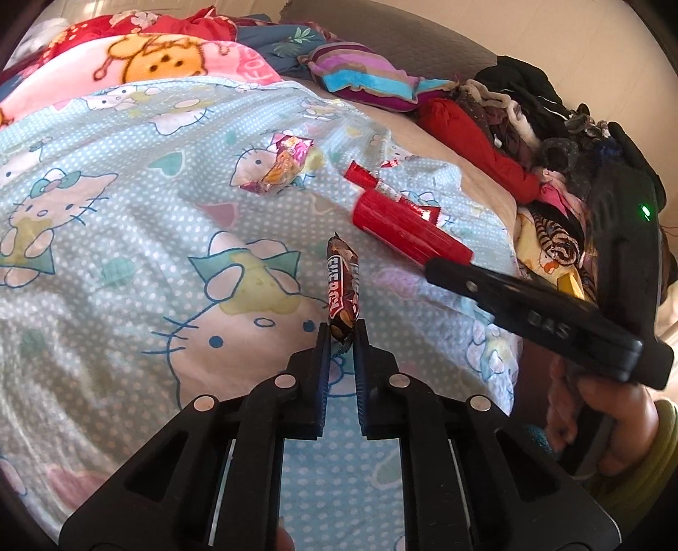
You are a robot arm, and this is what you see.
### In the OpenGL convention, where the camera looks down the negative z axis, which object has the more negative z value, the brown candy bar wrapper or the red tube?
The red tube

### If the camera fired its flash, would the brown candy bar wrapper catch more of that light than the red tube?
Yes

